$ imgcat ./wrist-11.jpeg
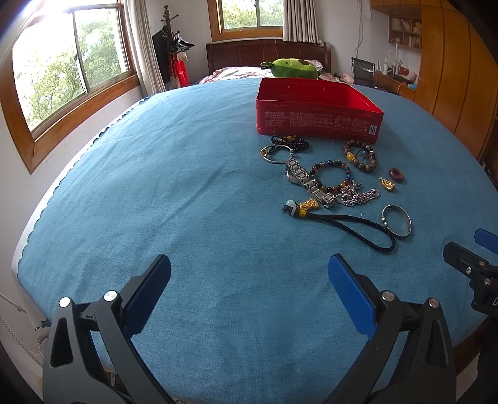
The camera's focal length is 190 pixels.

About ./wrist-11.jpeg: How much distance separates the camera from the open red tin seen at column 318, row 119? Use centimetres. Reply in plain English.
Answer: It's 29.8 centimetres away.
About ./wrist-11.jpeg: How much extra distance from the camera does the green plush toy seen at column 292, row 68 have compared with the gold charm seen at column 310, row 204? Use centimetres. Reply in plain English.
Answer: Around 34.2 centimetres, I think.
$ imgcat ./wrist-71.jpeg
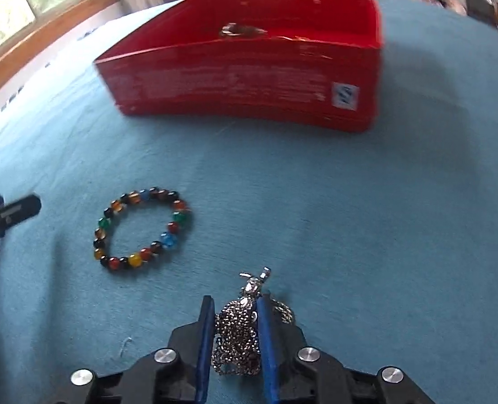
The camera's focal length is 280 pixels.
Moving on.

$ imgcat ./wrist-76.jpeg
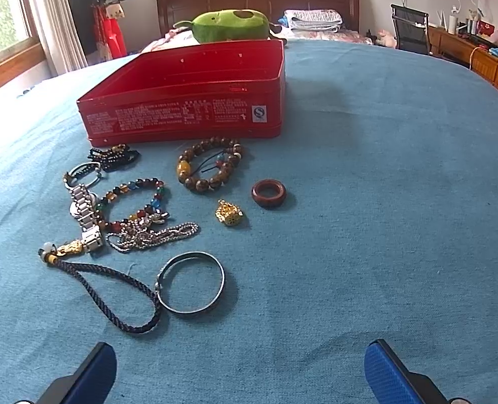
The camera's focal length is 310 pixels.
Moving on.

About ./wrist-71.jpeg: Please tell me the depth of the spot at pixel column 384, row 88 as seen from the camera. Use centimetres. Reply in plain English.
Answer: 21.8 centimetres or so.
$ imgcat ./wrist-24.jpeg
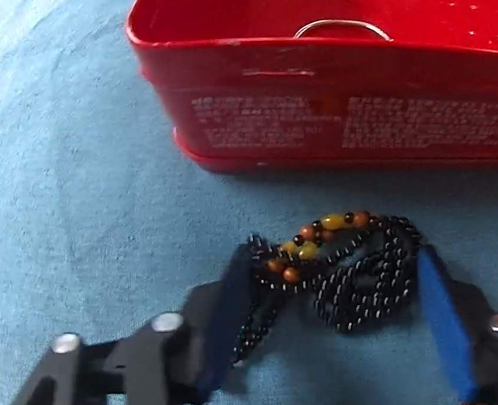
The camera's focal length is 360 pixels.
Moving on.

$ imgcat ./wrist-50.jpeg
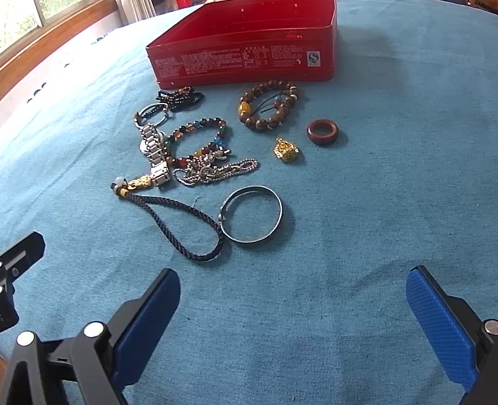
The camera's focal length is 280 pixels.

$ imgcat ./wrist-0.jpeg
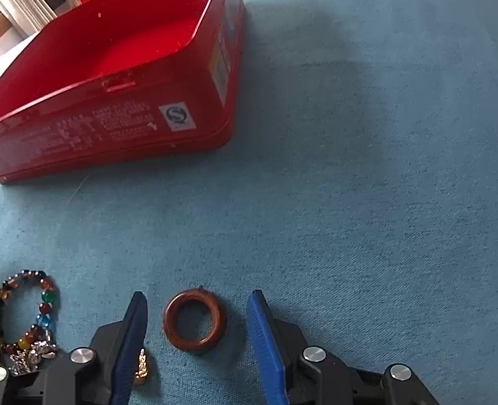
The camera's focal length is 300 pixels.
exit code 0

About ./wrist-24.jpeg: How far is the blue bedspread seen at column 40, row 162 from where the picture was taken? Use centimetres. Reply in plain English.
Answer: Looks like 15.5 centimetres.
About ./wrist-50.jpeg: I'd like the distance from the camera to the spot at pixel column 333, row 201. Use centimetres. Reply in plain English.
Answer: Close to 20.2 centimetres.
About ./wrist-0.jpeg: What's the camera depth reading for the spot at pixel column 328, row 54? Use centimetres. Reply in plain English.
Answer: 20.4 centimetres.
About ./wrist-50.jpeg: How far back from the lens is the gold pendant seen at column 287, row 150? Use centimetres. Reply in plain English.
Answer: The gold pendant seen at column 287, row 150 sits about 23.4 centimetres away.
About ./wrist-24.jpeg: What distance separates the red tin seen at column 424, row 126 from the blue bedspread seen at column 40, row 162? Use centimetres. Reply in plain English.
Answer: The distance is about 16.5 centimetres.
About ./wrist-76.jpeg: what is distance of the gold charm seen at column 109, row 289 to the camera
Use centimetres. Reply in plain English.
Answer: Roughly 20.0 centimetres from the viewpoint.
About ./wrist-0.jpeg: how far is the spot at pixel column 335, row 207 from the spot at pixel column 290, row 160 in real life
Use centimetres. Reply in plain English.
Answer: Estimated: 3.7 centimetres.
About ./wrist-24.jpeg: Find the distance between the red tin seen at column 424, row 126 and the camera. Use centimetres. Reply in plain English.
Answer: Around 9.9 centimetres.
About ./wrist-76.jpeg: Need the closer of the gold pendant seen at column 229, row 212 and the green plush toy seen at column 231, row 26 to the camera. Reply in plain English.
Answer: Closer: the gold pendant
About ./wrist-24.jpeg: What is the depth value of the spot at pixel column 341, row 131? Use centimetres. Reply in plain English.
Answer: Close to 10.6 centimetres.
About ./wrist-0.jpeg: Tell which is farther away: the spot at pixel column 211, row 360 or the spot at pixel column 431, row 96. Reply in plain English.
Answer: The spot at pixel column 431, row 96 is the farther one.
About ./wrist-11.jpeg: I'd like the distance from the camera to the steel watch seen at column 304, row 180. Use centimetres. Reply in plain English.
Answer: About 24.2 centimetres from the camera.
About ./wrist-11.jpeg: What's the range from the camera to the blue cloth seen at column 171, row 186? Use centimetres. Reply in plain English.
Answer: 25.9 centimetres or so.
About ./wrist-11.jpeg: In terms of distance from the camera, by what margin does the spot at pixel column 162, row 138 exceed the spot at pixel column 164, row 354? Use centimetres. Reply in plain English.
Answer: 24.6 centimetres farther.
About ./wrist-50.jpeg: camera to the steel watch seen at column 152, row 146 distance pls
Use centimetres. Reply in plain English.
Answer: Roughly 27.8 centimetres.
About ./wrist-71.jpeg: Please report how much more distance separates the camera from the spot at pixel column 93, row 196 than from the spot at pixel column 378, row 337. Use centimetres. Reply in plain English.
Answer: Roughly 8.4 centimetres.
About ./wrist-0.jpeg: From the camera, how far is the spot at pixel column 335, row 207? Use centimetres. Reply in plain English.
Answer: I'd say 14.2 centimetres.
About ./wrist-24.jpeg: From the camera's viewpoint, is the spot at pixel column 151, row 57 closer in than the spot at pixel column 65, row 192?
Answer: yes
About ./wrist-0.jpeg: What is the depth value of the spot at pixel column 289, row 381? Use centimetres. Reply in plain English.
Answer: Estimated at 7.0 centimetres.
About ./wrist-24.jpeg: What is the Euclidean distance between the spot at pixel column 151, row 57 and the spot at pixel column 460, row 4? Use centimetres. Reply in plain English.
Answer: Around 17.7 centimetres.
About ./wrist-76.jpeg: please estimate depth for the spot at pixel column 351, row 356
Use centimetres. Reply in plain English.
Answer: It's roughly 15.6 centimetres from the lens.
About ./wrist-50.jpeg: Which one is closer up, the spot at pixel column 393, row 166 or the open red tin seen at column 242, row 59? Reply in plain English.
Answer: The closer one is the spot at pixel column 393, row 166.
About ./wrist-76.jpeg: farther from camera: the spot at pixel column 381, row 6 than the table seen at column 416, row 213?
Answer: yes
